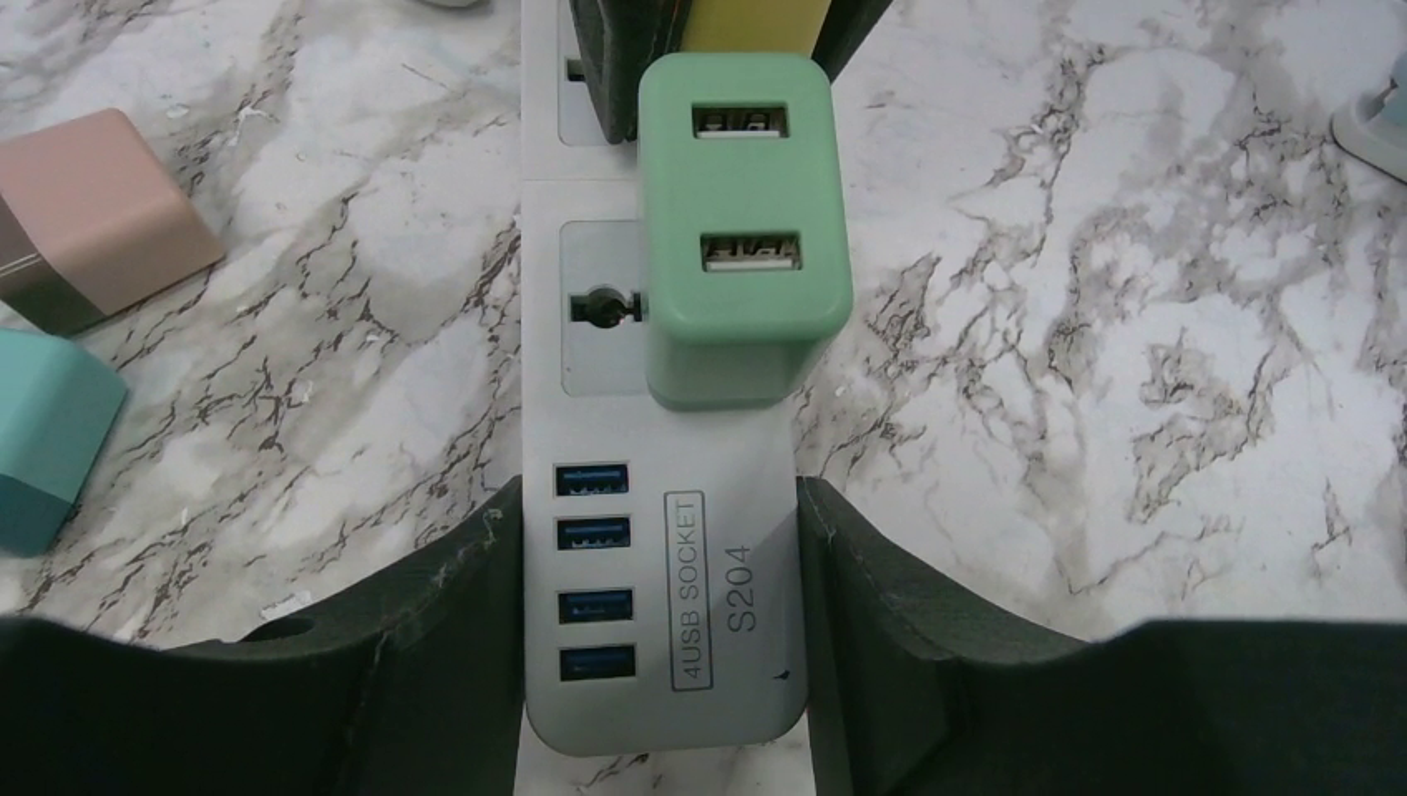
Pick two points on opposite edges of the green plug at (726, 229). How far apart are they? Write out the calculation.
True size ≈ 2.6 cm
Edge pixels: (645, 232), (844, 227)
Size in the image = sqrt((844 - 645)^2 + (232 - 227)^2) = 199 px
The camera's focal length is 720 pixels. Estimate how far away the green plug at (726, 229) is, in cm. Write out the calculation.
Distance from the camera = focal length * true size / size in the image = 720 * 2.6 / 199 = 9.4 cm
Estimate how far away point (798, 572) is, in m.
0.13
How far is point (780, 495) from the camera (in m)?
0.13
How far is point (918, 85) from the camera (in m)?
0.27
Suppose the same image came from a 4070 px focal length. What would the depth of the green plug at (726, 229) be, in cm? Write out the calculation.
Distance from the camera = focal length * true size / size in the image = 4070 * 2.6 / 199 = 53.2 cm
